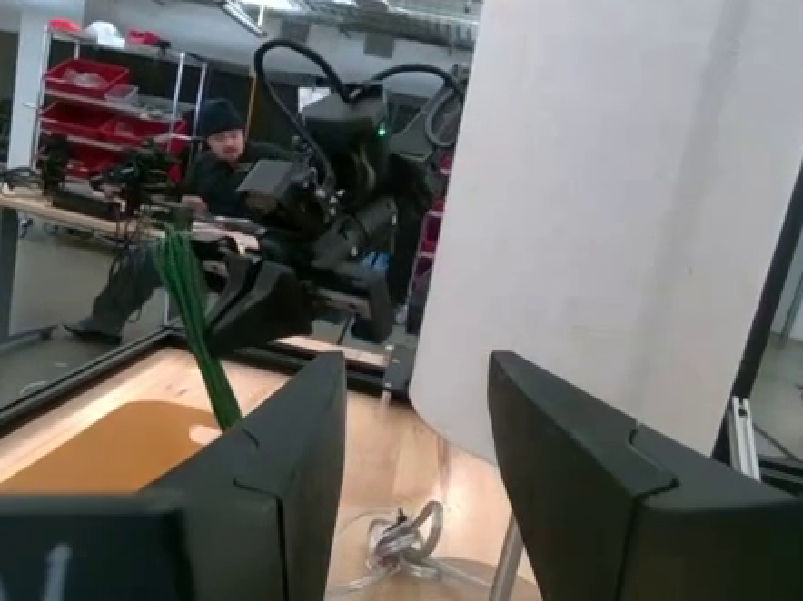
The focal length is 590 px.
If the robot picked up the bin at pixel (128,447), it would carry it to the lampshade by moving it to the right in the frame.
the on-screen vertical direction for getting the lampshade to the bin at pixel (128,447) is down
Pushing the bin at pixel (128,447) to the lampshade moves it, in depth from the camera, closer
